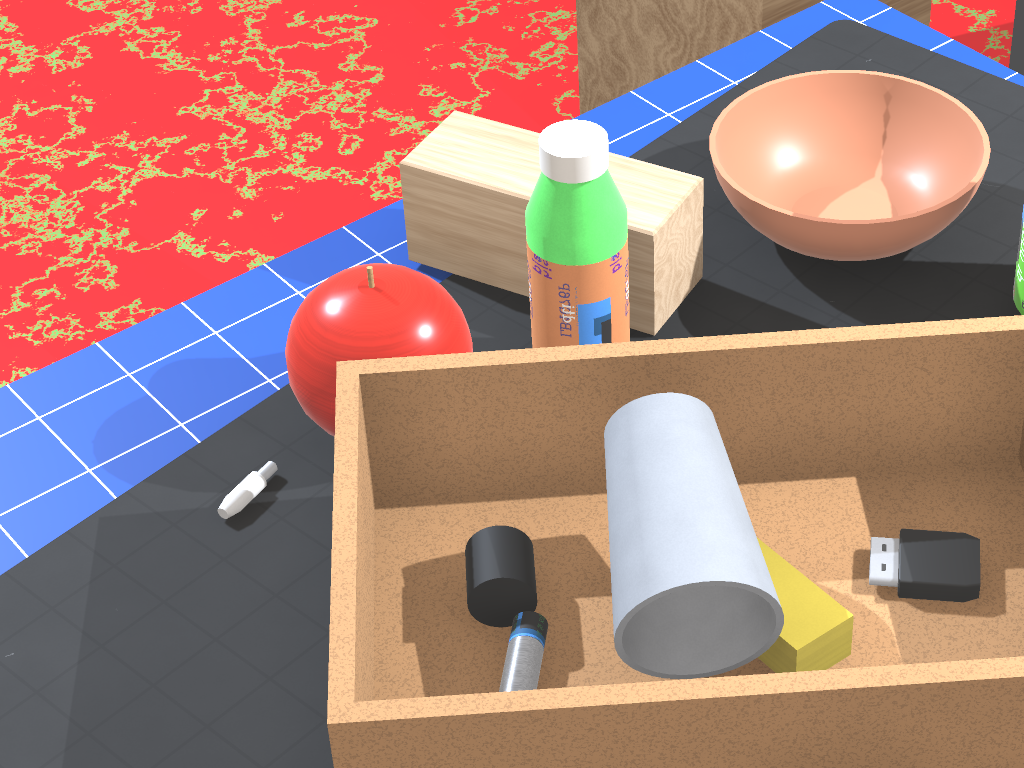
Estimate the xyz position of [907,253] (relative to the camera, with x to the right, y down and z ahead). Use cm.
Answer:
(19.5, -6.4, 106.7)

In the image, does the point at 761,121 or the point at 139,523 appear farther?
the point at 761,121

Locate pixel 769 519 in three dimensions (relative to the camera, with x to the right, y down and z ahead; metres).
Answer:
(0.110, 0.058, 0.922)

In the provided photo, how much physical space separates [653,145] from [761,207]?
14.1 cm

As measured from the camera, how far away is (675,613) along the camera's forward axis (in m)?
0.858

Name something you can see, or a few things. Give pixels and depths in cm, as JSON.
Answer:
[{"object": "battery", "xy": [524, 652], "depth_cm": 85.1}, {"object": "cylinder", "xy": [500, 575], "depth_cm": 86.4}]

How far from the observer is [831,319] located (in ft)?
3.380

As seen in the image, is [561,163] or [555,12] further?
[555,12]

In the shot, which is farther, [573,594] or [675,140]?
[675,140]

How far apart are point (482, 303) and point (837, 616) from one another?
283 millimetres

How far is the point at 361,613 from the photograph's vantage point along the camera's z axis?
0.820m

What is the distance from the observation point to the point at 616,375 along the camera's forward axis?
35.60 inches

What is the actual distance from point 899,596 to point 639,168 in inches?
10.18

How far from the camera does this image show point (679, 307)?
104.3cm

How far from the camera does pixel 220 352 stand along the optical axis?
1039 millimetres

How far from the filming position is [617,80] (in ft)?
8.156

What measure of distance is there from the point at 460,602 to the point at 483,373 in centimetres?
9.5

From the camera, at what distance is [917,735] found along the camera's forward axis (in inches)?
30.26
